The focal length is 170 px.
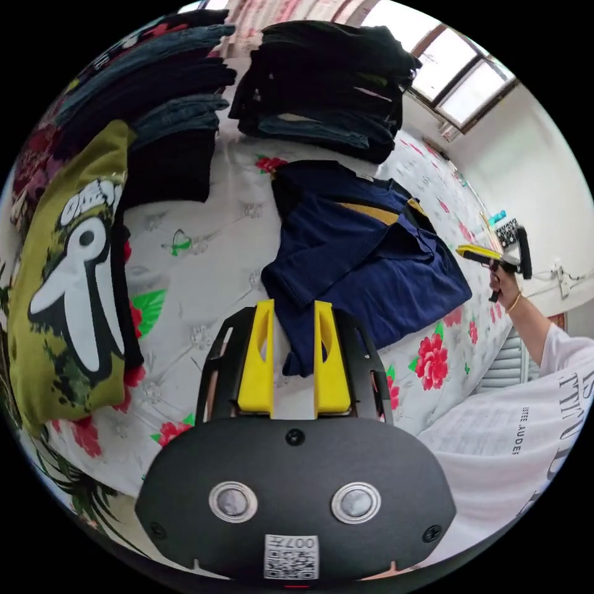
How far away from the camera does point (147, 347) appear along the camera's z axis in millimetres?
216

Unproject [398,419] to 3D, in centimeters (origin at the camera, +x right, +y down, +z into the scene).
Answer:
(21.5, 25.8, 28.4)

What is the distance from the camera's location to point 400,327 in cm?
33.6

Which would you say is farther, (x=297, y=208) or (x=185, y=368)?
(x=297, y=208)

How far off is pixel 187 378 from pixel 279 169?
19.46 inches

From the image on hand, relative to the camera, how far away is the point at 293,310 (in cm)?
29.4

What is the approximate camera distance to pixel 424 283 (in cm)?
38.9

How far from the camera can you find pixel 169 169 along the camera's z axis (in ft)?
0.790

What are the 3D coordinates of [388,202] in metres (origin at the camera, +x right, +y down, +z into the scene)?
(0.288, -0.310, 0.459)

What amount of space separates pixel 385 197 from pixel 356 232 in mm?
241

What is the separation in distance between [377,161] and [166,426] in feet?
3.183

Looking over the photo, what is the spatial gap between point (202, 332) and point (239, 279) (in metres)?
0.107

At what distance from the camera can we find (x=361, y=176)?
0.472 meters

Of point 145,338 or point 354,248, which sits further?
point 354,248

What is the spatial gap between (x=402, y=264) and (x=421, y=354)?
0.227m

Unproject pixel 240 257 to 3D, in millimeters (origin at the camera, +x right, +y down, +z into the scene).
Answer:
(-105, -77, 298)

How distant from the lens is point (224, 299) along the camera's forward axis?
0.895 ft

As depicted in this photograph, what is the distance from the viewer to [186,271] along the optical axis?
0.871 feet

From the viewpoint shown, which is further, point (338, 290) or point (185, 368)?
point (338, 290)

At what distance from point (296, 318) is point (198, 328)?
0.537 feet

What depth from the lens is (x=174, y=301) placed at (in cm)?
24.8
